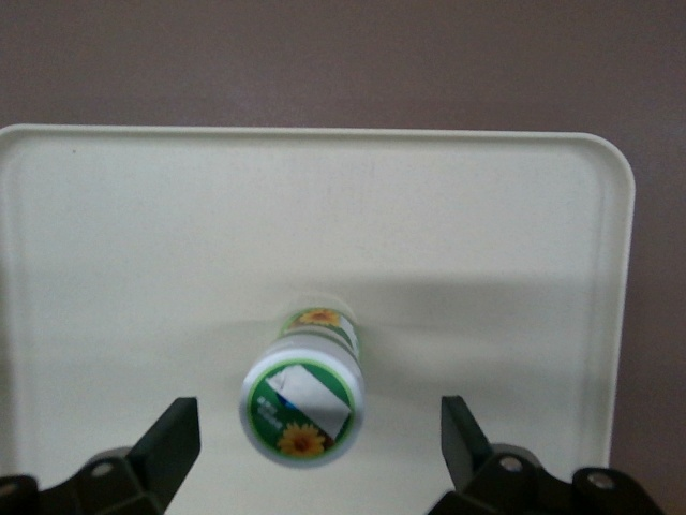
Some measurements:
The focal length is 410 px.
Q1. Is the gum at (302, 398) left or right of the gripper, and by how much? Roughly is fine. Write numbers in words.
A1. left one centimetre

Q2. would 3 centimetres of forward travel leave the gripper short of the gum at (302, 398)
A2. no

